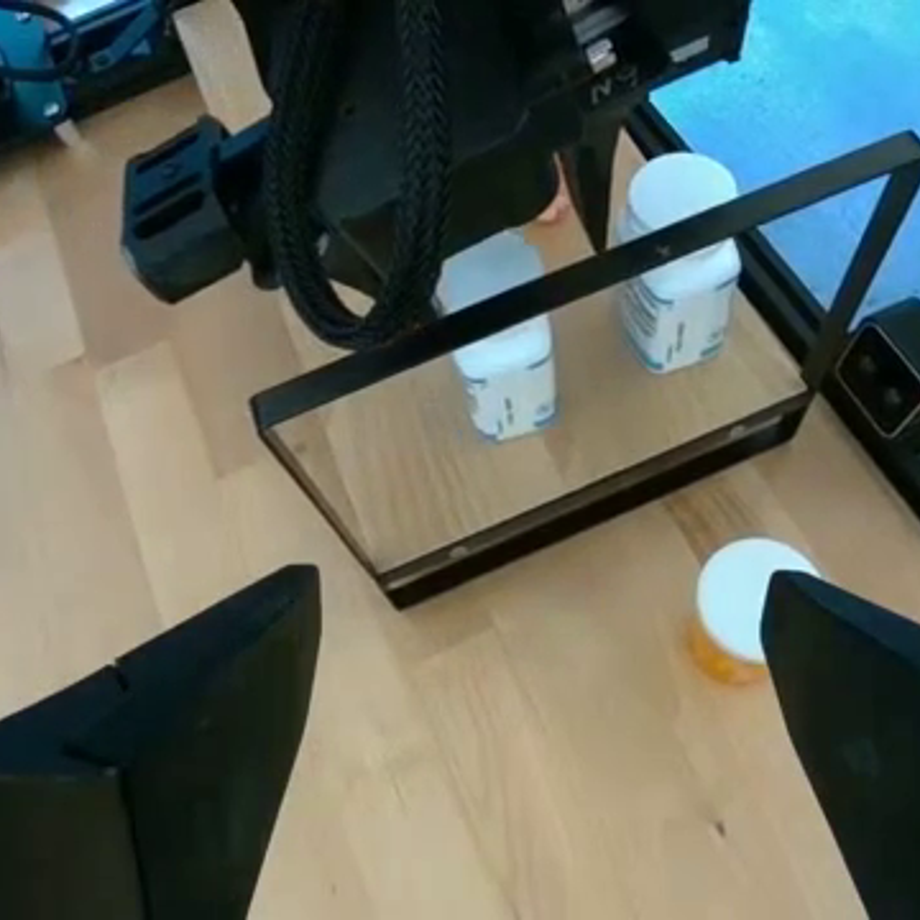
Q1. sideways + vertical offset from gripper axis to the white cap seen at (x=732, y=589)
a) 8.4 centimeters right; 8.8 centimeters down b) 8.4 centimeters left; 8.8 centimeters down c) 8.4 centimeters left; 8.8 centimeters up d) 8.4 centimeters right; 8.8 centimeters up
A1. a

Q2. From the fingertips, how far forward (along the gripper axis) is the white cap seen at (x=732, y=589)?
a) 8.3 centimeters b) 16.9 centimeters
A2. b

